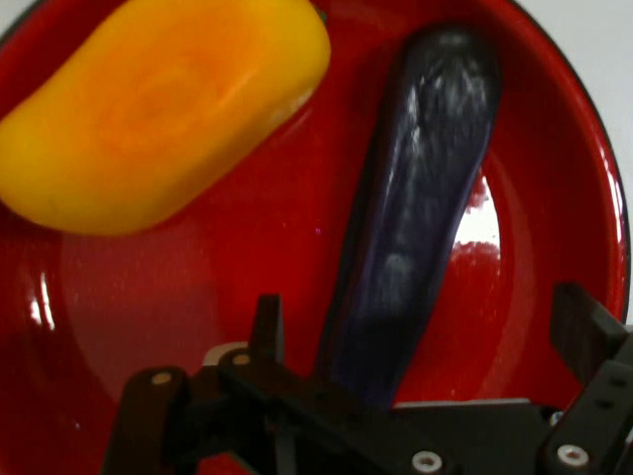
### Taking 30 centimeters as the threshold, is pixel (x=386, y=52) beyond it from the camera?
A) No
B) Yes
A

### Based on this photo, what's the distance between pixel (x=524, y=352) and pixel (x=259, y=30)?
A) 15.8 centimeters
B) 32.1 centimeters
A

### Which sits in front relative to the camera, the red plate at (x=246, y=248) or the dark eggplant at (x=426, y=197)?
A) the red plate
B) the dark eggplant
B

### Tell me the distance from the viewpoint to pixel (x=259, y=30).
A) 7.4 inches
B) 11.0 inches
A

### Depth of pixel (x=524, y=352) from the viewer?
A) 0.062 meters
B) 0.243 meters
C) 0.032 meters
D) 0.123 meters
B

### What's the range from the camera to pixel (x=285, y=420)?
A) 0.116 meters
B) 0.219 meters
A

